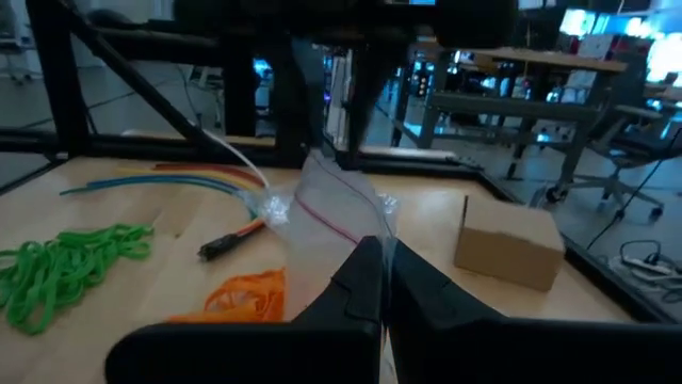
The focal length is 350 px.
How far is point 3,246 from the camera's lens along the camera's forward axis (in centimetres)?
34.4

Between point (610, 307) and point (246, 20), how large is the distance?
0.431 metres

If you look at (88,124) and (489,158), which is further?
(489,158)

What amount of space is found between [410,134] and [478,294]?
7.048 feet

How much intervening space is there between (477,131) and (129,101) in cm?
327.7

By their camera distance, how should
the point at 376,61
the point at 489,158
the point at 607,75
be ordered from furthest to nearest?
1. the point at 489,158
2. the point at 607,75
3. the point at 376,61

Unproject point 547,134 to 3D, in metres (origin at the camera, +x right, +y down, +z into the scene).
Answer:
(1.625, -0.465, 2.741)

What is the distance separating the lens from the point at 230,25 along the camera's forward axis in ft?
0.654

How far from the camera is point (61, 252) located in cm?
30.7

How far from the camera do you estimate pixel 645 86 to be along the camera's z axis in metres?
2.310

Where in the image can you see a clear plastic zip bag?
(343, 211)

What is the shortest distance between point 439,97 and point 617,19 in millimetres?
2964

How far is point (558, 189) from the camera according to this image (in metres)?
2.614

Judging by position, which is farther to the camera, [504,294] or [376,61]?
[504,294]

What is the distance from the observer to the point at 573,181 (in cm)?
271.6

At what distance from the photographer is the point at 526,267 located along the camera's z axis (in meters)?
0.368

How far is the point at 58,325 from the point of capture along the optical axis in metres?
0.265

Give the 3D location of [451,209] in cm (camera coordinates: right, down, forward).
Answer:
(16.8, 2.6, 53.9)
